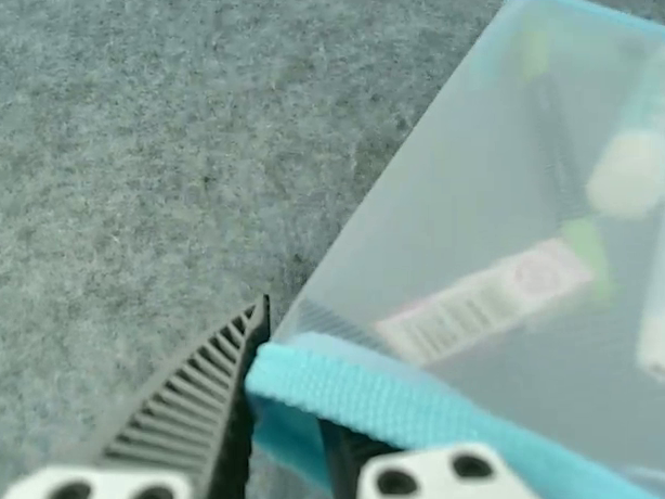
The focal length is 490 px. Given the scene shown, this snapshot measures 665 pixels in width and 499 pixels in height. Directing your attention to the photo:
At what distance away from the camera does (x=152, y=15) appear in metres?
0.212

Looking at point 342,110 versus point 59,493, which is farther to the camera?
point 342,110

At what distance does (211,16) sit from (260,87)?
0.043 meters

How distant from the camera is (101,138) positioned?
193mm

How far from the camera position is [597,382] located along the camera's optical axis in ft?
0.492

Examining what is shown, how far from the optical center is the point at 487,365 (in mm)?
152

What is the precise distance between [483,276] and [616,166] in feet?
0.216

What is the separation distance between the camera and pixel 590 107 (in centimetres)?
18.6

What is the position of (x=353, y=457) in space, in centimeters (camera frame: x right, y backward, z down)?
(0.4, -8.2, 3.5)

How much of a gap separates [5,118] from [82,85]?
0.033 meters

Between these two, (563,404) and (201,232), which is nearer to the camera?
(563,404)

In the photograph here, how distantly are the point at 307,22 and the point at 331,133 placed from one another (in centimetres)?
5.5

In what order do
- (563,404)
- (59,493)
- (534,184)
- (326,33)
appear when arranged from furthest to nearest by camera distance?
(326,33) → (534,184) → (563,404) → (59,493)

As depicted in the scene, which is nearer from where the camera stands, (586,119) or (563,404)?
(563,404)

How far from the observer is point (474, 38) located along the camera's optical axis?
198 mm

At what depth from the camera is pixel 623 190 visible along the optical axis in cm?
17.3

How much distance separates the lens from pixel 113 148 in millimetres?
192

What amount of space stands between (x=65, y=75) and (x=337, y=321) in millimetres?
154

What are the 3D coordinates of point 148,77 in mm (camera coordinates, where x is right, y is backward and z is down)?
(-75, -202, -70)

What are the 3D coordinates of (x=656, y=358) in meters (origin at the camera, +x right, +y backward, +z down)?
(0.100, -0.152, 0.034)

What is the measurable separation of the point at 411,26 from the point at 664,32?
0.331 feet

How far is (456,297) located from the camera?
0.161 meters

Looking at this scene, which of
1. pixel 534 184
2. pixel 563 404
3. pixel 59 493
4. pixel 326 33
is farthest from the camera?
pixel 326 33
